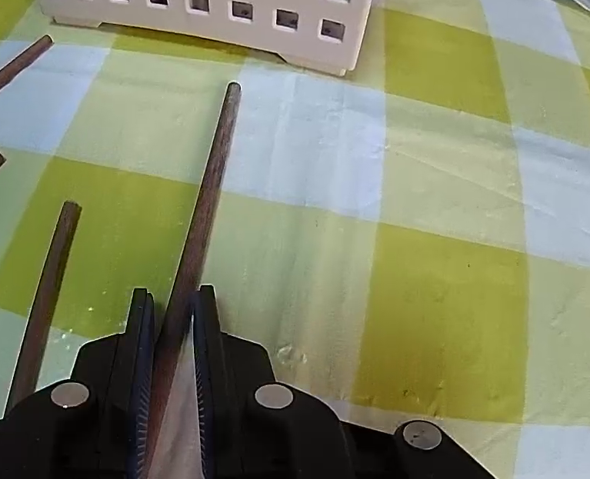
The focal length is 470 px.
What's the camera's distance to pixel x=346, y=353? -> From the viewpoint of this photo, pixel x=346, y=353 is 13.2 centimeters away.
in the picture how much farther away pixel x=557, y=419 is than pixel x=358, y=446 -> Pixel x=557, y=419 is farther from the camera than pixel x=358, y=446 by 4.8 centimeters.
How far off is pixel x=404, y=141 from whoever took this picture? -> The depth of pixel x=404, y=141 is 16.8 centimeters.
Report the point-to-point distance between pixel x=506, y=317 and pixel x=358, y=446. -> Straight-line distance, pixel x=506, y=317 to pixel x=358, y=446: 8.4 centimeters.
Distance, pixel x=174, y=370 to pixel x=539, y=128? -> A straight line from pixel x=174, y=370 to pixel x=539, y=128 would be 16.9 centimeters long.
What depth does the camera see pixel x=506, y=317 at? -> The distance between the camera and pixel x=506, y=317 comes out to 14.2 centimeters.
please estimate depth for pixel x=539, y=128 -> Seen from the camera, pixel x=539, y=128 lies at a depth of 18.0 centimeters.
